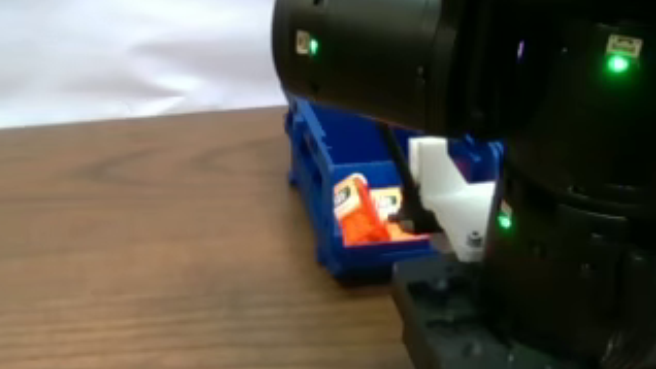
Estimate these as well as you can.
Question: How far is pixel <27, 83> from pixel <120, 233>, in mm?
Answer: 208 millimetres or so.

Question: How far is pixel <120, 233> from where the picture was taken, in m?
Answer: Close to 0.44 metres.

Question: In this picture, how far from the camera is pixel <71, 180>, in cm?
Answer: Close to 50 centimetres.

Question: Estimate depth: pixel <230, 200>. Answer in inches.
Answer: Approximately 19 inches.

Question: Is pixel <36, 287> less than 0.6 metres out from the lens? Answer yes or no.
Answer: yes

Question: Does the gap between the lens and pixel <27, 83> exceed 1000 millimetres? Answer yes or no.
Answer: no

